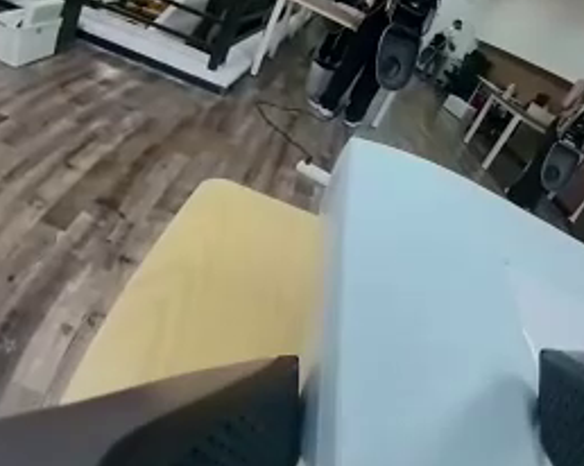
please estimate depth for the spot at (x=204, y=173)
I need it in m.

1.598

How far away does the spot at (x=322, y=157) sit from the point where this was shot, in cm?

209.4

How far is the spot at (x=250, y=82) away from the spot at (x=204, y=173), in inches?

53.6

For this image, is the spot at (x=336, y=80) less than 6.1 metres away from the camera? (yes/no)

Yes

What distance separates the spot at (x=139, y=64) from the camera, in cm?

217.0

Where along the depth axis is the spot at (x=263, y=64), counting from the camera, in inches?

121.4

